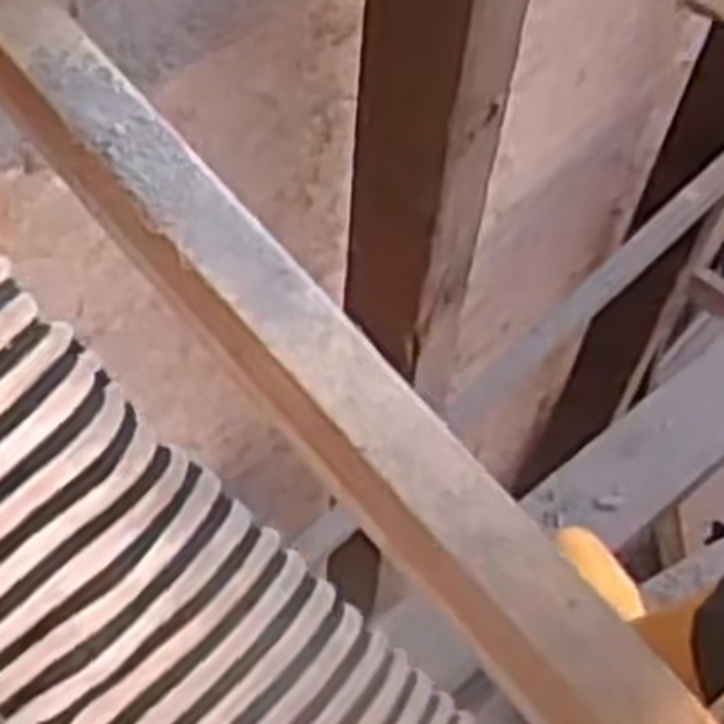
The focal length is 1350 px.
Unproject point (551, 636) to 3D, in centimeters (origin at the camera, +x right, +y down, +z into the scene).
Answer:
(7.3, 10.5, 51.4)

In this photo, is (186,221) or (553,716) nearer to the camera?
(553,716)

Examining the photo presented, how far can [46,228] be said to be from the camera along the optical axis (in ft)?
3.48

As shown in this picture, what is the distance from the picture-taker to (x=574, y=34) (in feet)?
5.24

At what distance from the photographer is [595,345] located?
236.7 centimetres

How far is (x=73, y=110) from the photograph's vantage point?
0.63 meters

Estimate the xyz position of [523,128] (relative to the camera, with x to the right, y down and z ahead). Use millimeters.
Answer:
(210, -303, 1769)

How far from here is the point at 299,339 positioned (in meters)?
0.57

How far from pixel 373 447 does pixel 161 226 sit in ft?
0.46

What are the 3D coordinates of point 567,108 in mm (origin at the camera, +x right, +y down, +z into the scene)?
(272, -334, 1802)

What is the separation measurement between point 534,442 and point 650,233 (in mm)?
840

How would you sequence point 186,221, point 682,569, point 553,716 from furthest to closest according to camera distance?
point 682,569
point 186,221
point 553,716

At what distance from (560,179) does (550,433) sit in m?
0.65

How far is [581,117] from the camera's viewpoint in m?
1.85

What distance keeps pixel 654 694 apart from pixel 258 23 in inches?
29.01

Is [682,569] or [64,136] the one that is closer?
[64,136]

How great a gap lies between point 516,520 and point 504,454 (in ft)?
6.25

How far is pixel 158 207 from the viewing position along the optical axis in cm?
59.8

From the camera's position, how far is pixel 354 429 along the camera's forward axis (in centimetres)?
55.1

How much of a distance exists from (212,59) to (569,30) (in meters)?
0.63

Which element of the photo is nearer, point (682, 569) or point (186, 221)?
point (186, 221)

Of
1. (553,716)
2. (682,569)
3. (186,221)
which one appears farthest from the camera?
(682,569)

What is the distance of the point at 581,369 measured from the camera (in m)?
2.43
